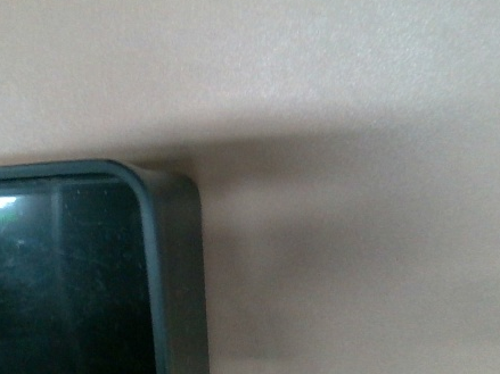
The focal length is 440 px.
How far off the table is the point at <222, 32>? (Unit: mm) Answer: 0mm
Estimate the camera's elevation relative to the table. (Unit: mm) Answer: 208mm
